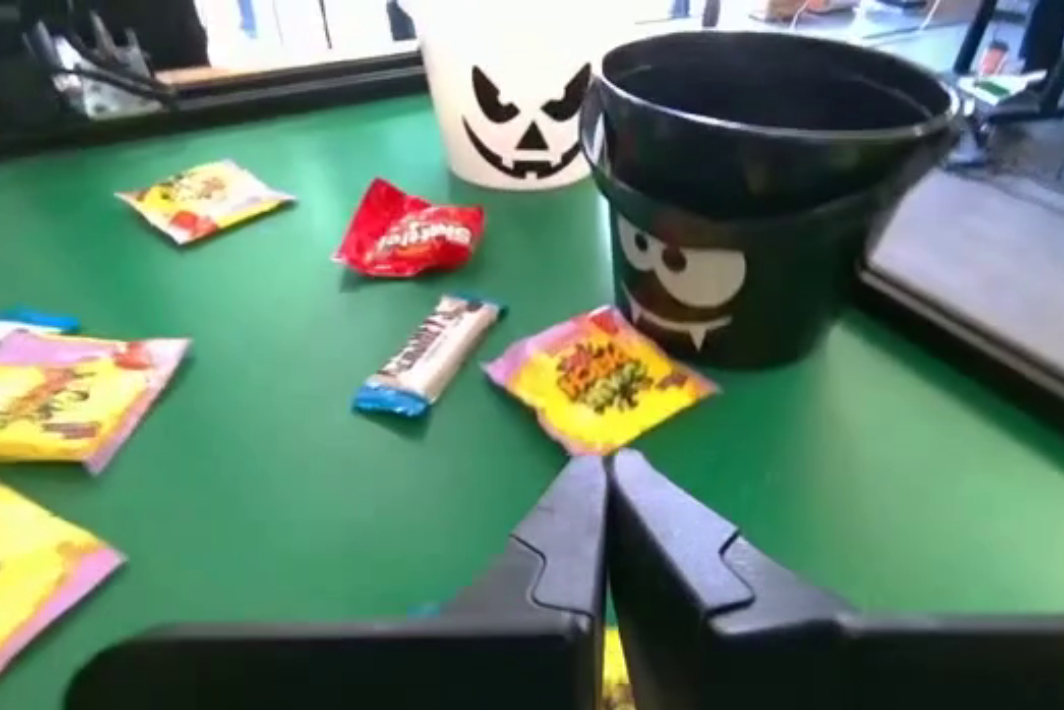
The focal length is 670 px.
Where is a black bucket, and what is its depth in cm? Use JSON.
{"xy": [802, 98], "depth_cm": 33.3}
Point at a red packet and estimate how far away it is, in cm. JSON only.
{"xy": [411, 237], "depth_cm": 37.1}
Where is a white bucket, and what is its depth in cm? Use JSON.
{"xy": [511, 49], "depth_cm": 38.2}
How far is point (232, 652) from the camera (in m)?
0.04
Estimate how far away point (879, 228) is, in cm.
26.8
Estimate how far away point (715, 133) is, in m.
0.23
